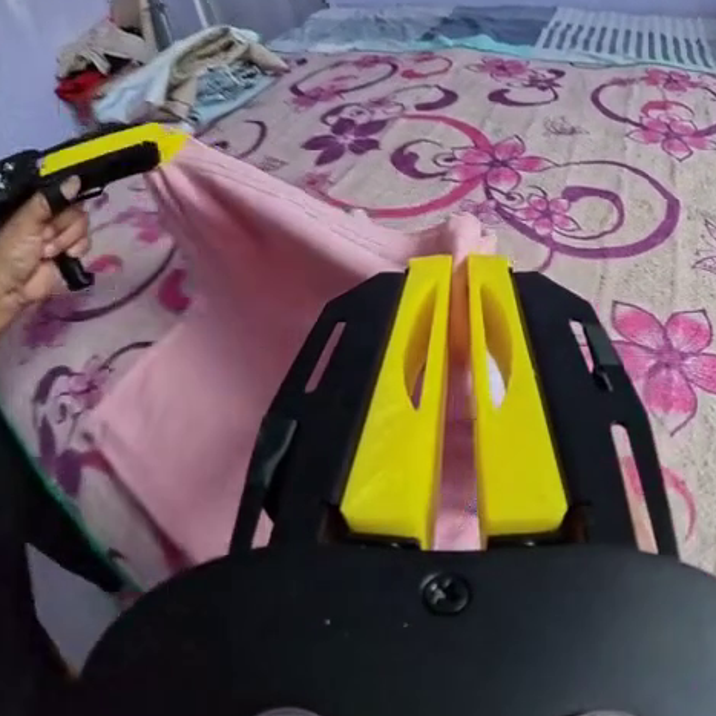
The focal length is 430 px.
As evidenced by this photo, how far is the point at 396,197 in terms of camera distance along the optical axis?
54.3 centimetres

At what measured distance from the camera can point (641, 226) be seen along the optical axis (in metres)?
0.406

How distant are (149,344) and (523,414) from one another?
1.603ft

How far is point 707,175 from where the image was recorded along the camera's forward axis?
0.419 metres

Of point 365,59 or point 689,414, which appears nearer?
point 689,414

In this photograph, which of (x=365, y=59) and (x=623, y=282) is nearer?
(x=623, y=282)

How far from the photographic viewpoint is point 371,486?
0.072 m

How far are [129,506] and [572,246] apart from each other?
0.514 meters

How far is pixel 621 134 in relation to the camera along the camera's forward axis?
514 mm

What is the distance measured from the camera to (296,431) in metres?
0.081

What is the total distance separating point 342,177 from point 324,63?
64.8 centimetres

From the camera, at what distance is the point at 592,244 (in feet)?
1.351

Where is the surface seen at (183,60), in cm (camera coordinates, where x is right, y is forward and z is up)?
(-40.8, 75.6, 59.6)

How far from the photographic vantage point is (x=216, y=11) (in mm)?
1854

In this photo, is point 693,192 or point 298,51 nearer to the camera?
point 693,192

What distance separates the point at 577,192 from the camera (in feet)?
1.510

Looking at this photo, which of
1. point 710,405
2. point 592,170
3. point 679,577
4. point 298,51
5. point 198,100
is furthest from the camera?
point 298,51

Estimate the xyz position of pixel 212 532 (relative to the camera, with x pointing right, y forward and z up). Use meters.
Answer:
(-0.120, 0.340, -0.143)

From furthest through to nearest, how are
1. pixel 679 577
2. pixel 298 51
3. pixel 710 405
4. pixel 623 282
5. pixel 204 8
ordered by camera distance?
1. pixel 204 8
2. pixel 298 51
3. pixel 623 282
4. pixel 710 405
5. pixel 679 577

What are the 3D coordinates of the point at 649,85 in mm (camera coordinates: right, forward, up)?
(545, 584, 506)

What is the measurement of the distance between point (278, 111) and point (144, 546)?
828 millimetres

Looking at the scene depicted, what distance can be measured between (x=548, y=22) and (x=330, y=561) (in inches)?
56.25

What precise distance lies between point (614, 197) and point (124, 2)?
3.082 meters
